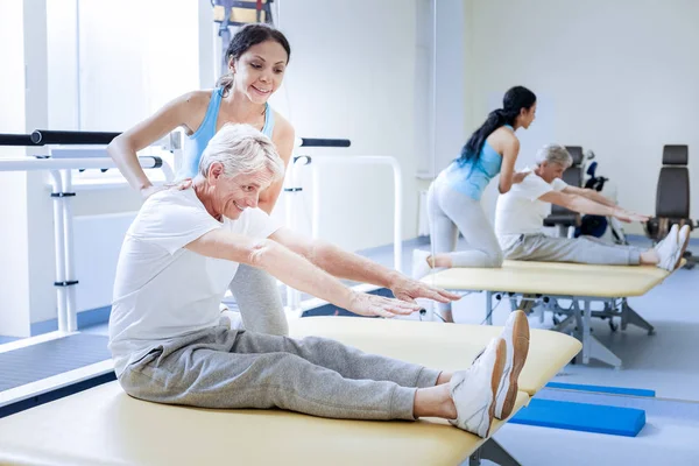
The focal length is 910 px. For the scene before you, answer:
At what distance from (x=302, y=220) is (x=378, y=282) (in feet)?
5.62

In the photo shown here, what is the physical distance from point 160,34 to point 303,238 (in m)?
2.05

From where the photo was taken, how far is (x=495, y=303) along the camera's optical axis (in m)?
3.85

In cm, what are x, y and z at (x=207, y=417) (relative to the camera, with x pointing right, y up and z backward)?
(-29, -37, -185)

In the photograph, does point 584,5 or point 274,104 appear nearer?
point 584,5

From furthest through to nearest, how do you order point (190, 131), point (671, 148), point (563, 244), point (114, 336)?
point (563, 244), point (671, 148), point (190, 131), point (114, 336)

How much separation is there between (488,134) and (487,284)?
596 mm

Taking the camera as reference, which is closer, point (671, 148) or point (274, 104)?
point (671, 148)

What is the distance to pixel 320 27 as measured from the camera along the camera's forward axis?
150 inches

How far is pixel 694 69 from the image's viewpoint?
3.04 metres

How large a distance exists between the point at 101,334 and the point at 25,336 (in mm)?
469

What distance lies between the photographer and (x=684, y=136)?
3119 millimetres

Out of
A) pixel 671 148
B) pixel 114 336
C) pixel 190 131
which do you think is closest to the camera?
pixel 114 336

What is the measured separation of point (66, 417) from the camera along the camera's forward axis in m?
1.86

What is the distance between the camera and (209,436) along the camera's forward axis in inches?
67.9

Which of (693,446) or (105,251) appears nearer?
(693,446)

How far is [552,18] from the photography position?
3.32 m

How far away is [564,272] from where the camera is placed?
149 inches

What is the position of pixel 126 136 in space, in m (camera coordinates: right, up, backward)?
(-0.57, 0.24, -2.32)

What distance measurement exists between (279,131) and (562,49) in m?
1.29

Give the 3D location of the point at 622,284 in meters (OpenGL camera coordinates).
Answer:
(1.04, -0.20, -3.48)

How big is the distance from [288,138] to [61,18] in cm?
154

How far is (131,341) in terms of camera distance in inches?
76.7
